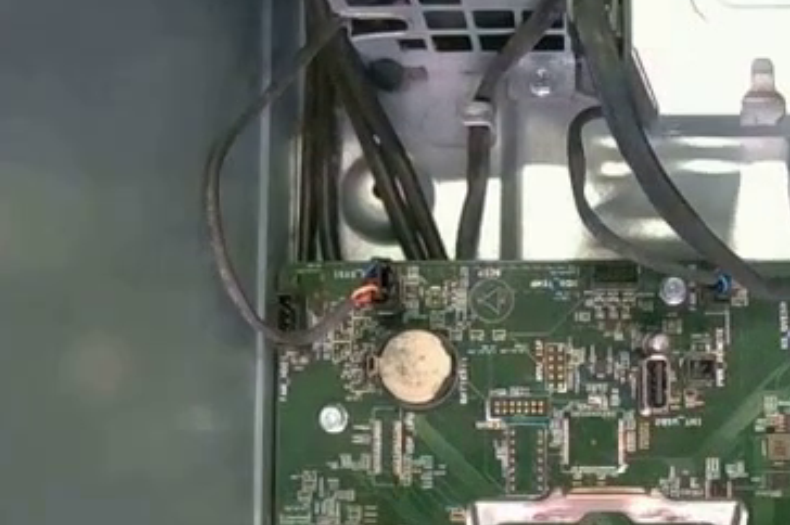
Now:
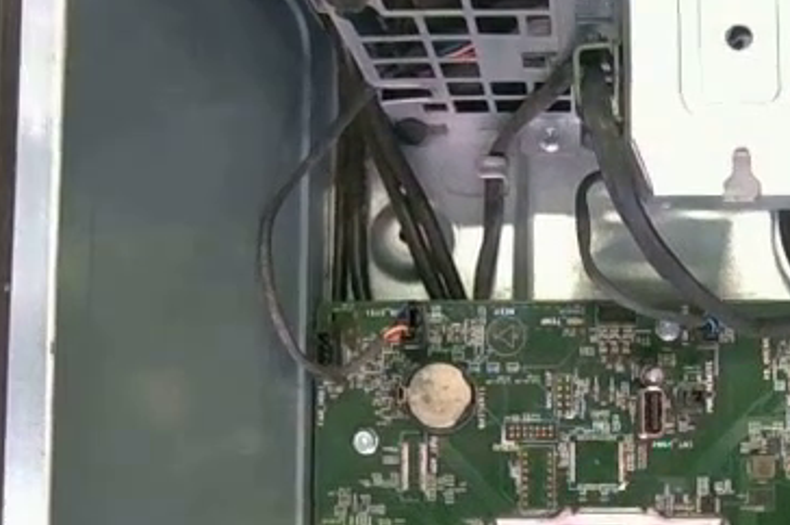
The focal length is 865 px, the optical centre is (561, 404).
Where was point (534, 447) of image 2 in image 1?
[523, 425]
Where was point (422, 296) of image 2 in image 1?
[398, 257]
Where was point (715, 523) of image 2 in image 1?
[728, 507]
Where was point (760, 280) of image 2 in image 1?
[776, 242]
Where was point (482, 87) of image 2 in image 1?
[464, 18]
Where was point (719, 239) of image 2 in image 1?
[730, 195]
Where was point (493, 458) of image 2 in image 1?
[477, 437]
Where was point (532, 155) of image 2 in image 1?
[522, 100]
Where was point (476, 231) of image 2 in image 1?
[459, 184]
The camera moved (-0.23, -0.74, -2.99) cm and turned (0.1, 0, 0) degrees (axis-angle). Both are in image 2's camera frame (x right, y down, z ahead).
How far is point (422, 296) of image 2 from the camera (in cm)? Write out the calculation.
Same point in image 1: (398, 257)
Lens distortion: small
With the camera's turn undone = (398, 257) rotated by (-0.1, 0, 0) degrees = (398, 259)
Disparity in y = 259 - 296 = -37 px
Pixels from centre = 259 - 404 = -145 px
Depth = (focal length · move down - pixels from centre · move ahead) / disparity = (865 · (-0.74) - (-145) · (-2.99)) / (-37) = (-640.1 - 433.55) / (-37) = -1073.65 / (-37) = 29.0 cm
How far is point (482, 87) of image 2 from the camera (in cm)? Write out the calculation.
Same point in image 1: (464, 18)
Lens distortion: small
With the camera's turn undone = (464, 18) rotated by (-0.1, 0, 0) degrees = (464, 20)
Disparity in y = 20 - 87 = -67 px
Pixels from centre = 20 - 404 = -384 px
Depth = (focal length · move down - pixels from centre · move ahead) / disparity = (865 · (-0.74) - (-384) · (-2.99)) / (-67) = (-640.1 - 1148.16) / (-67) = -1788.26 / (-67) = 26.7 cm
